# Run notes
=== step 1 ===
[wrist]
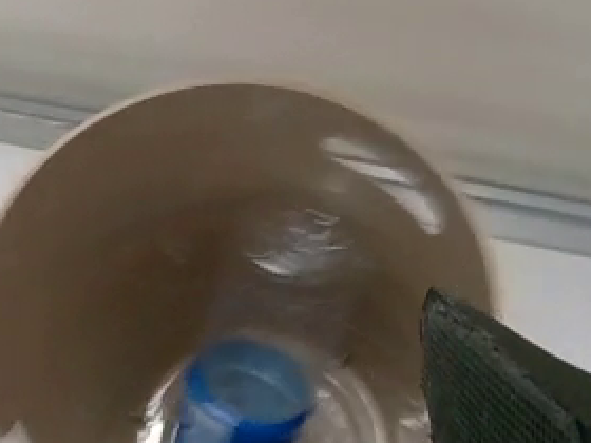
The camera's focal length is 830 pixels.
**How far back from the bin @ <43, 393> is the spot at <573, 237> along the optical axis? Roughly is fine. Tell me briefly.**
The gap is 0.24 m.

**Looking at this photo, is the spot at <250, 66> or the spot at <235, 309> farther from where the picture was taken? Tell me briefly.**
It's the spot at <250, 66>.

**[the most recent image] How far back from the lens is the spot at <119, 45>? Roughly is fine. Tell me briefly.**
Somewhere near 0.56 m.

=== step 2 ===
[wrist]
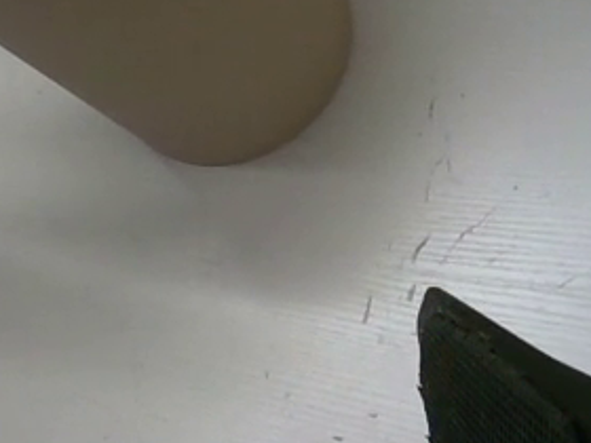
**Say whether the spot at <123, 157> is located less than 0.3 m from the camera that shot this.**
no

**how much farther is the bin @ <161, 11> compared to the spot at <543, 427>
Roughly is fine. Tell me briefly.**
0.24 m behind.

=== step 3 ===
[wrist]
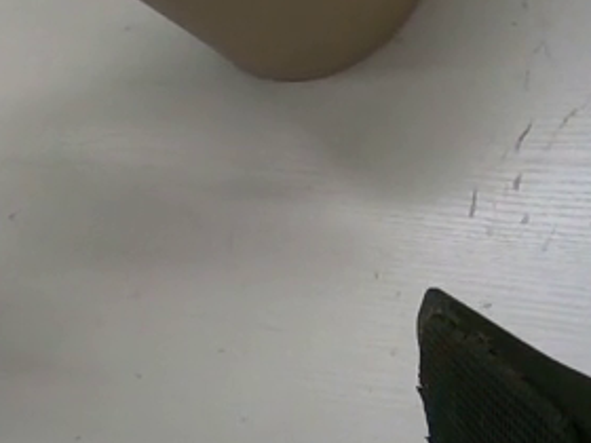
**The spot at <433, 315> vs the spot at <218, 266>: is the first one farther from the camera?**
no

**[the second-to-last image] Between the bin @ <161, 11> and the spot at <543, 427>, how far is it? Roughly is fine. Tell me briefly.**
About 0.27 m.

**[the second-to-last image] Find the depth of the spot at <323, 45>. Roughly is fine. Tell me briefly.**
That's 0.45 m.

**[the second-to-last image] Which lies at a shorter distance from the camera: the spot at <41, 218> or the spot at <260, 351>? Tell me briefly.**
Should be the spot at <260, 351>.

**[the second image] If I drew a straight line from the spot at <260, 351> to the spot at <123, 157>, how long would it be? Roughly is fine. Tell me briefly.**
That's roughly 0.16 m.

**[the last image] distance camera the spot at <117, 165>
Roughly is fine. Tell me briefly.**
Its depth is about 0.56 m.

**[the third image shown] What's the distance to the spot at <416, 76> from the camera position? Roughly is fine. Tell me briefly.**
Roughly 0.48 m from the viewpoint.

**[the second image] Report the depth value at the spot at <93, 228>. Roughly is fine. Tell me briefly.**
Its depth is about 0.52 m.

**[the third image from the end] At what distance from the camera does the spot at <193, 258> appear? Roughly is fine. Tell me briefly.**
I'd say 0.39 m.

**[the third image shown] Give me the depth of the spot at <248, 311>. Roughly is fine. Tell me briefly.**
About 0.49 m.

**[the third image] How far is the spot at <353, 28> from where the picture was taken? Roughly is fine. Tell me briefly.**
Roughly 0.46 m from the viewpoint.

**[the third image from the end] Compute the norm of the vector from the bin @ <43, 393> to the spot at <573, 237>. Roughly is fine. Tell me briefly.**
Roughly 0.38 m in a straight line.

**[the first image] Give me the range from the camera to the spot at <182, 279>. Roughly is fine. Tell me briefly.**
0.40 m from the camera.

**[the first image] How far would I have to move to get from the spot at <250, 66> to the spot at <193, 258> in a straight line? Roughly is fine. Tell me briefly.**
I get 0.20 m.

